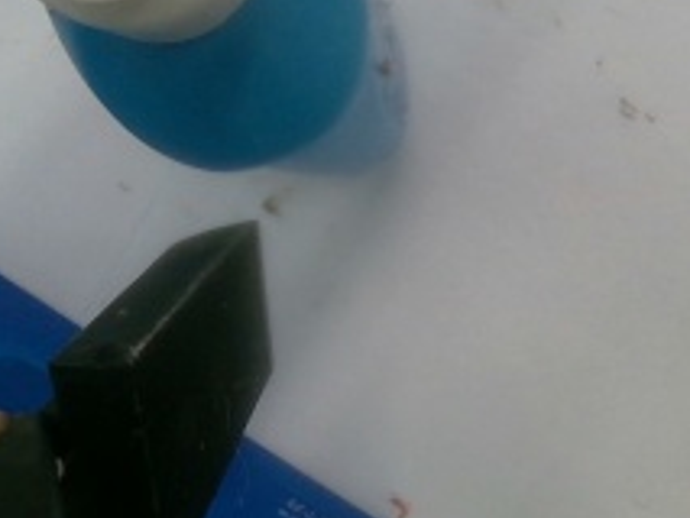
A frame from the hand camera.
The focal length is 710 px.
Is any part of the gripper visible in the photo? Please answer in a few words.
Yes, it is visible.
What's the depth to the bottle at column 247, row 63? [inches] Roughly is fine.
4
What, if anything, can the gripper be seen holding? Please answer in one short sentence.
The gripper cannot be seen holding anything in this view.
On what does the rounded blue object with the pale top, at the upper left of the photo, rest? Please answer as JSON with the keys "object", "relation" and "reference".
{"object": "rounded blue object with a pale top", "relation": "on", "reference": "white surface"}
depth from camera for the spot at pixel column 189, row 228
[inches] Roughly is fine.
11
